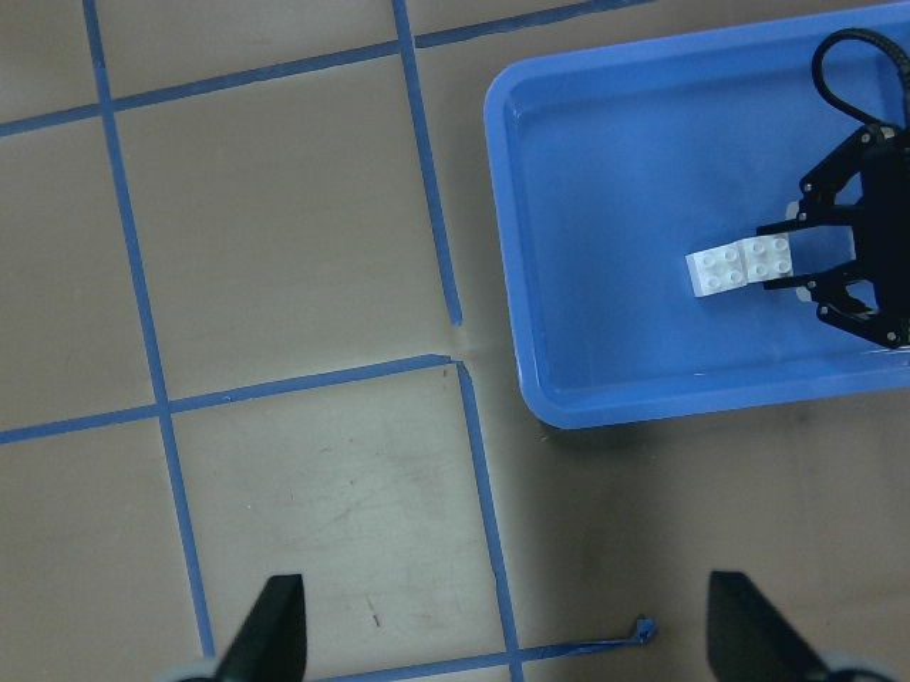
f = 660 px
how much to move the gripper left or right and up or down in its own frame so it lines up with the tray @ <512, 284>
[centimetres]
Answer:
right 2.6 centimetres / up 6.6 centimetres
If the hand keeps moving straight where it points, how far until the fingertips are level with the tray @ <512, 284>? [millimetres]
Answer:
319 millimetres
